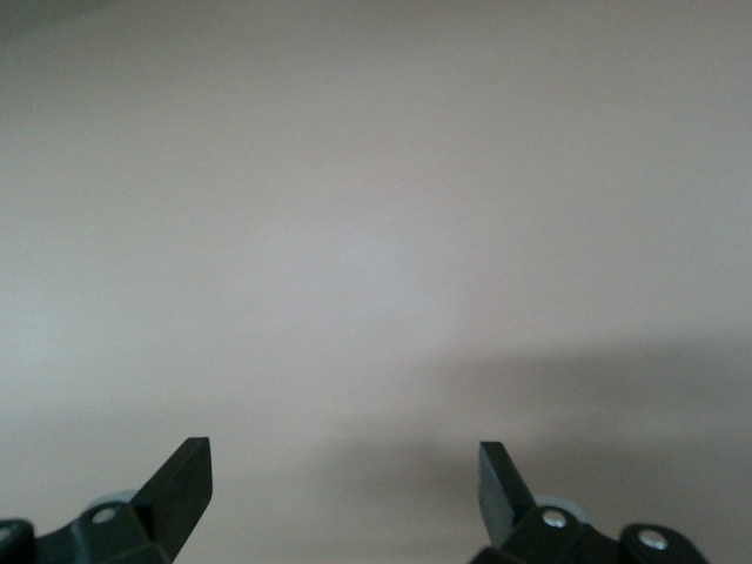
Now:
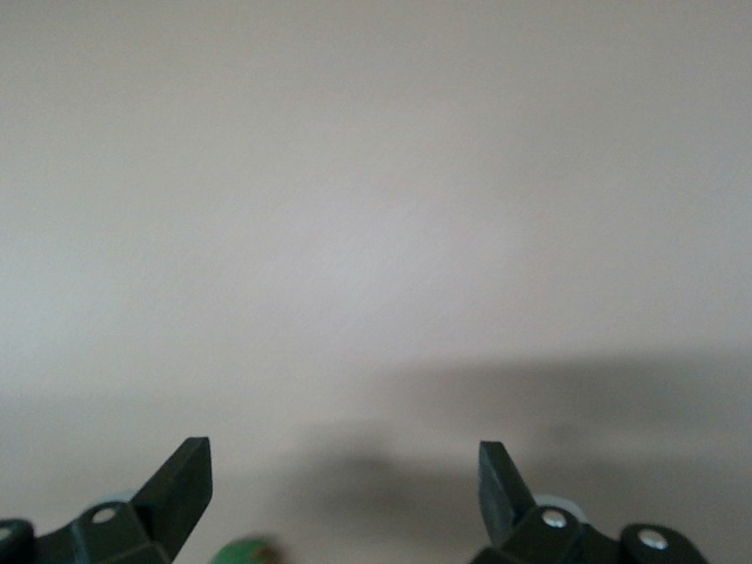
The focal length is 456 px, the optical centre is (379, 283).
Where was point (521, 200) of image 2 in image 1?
[433, 322]
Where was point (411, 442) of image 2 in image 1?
[348, 532]
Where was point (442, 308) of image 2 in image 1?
[370, 415]
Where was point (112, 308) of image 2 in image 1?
[91, 411]
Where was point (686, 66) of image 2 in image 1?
[567, 207]
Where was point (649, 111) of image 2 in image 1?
[538, 245]
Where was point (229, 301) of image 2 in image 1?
[191, 407]
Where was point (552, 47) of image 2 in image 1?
[456, 187]
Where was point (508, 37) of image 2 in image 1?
[419, 177]
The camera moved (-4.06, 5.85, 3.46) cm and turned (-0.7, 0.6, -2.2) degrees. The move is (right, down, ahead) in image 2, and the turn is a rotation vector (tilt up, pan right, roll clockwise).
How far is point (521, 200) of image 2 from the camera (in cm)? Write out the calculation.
Same point in image 1: (433, 322)
Lens distortion: small
Corrected for the turn = (433, 322) rotated by (0.7, -0.6, 2.2) degrees = (427, 318)
Shift in y = 318 - 200 = 118 px
Pixels from centre = 318 - 283 = 35 px
Depth = (focal length × move down - pixels from centre × move ahead) / shift = (456 × 5.85 - 35 × 3.46) / 118 = (2667.6 - 121.1) / 118 = 2546.5 / 118 = 21.6 cm
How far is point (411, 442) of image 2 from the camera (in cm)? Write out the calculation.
Same point in image 1: (348, 532)
Lens distortion: small
Corrected for the turn = (348, 532) rotated by (0.7, -0.6, 2.2) degrees = (334, 524)
Shift in y = 524 - 442 = 82 px
Pixels from centre = 524 - 283 = 241 px
Depth = (focal length × move down - pixels from centre × move ahead) / shift = (456 × 5.85 - 241 × 3.46) / 82 = (2667.6 - 833.86) / 82 = 1833.74 / 82 = 22.4 cm
